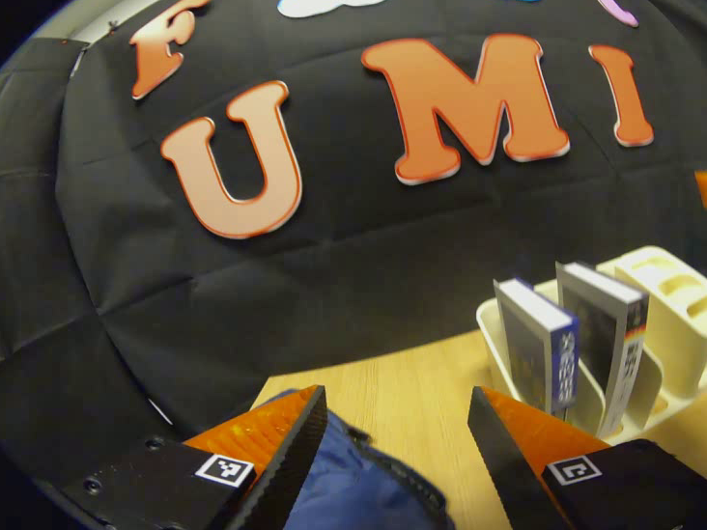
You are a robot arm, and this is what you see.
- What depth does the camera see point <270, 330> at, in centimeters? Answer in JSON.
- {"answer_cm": 71.3}
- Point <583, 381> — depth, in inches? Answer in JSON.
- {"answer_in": 9.8}
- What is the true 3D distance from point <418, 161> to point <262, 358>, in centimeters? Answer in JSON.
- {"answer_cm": 64.5}
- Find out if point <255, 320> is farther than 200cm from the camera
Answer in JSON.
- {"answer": false}
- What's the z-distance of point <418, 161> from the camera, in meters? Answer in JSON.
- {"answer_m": 0.520}
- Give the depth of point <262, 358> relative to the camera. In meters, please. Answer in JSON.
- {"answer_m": 0.749}
